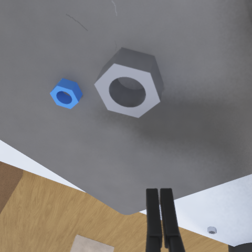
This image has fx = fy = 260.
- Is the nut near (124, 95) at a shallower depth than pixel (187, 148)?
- yes
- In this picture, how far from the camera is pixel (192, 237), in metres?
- roughly 1.973 m
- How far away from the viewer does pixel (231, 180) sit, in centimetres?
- roughly 24.1 cm
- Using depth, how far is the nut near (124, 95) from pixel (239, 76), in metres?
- roughly 0.078 m
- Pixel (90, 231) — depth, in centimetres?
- roughly 229.6 cm
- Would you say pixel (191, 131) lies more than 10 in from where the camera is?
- no
